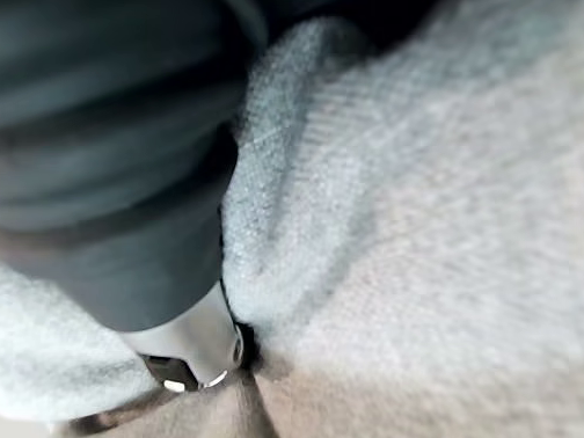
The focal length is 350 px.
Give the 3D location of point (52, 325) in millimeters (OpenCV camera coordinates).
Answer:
(-56, 25, 79)

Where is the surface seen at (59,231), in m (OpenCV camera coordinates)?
(-0.042, 0.002, 0.060)

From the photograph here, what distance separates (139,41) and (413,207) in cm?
5.4

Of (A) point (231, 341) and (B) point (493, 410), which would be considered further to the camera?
(A) point (231, 341)

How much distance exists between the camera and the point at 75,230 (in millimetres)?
60

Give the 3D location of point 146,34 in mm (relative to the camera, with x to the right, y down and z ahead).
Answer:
(-20, -25, 46)

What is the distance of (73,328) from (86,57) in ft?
0.216

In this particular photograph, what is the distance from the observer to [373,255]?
0.075 metres

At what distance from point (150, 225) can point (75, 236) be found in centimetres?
1.3

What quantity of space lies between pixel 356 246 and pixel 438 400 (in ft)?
0.104

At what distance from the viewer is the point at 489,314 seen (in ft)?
0.200

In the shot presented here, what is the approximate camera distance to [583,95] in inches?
2.10

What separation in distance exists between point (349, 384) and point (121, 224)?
0.057 m

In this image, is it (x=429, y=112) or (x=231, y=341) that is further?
(x=231, y=341)

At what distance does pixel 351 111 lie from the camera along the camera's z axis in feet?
0.240

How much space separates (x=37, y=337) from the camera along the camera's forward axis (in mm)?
79

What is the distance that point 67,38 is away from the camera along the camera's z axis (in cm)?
4.1

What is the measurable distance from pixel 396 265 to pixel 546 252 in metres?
0.024

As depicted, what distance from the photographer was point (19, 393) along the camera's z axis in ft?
0.277

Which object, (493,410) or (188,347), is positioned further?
(188,347)

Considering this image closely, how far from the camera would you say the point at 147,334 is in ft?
0.256
